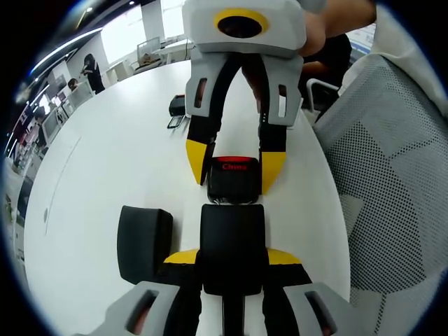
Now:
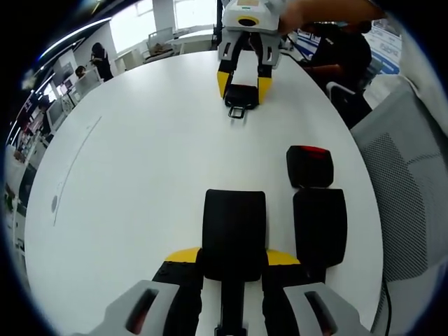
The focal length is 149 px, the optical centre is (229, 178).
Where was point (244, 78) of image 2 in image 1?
hidden
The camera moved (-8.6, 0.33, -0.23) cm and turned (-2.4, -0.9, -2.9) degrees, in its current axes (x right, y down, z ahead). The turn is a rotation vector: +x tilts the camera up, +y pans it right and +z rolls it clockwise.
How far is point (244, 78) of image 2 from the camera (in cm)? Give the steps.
Match in image 1: hidden, so can't triangulate
Estimated depth ≈ 27.8 cm
